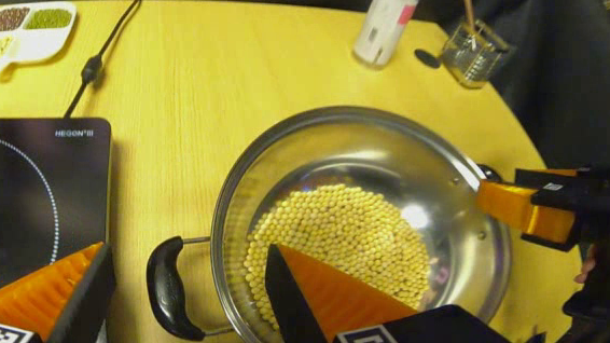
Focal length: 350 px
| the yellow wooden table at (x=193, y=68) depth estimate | 37.8 cm |
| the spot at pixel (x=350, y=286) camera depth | 12.7 cm |
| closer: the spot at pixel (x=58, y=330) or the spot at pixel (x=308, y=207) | The spot at pixel (x=58, y=330) |
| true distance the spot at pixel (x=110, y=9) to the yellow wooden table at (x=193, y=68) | 20.6 cm |
